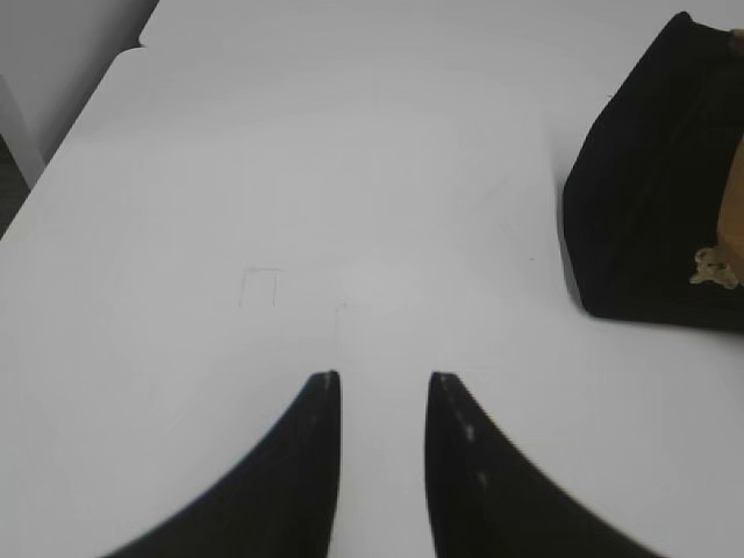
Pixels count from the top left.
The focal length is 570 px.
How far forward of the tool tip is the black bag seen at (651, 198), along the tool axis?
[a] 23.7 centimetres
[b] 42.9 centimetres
a

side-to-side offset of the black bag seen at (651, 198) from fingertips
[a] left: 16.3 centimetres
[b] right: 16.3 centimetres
b

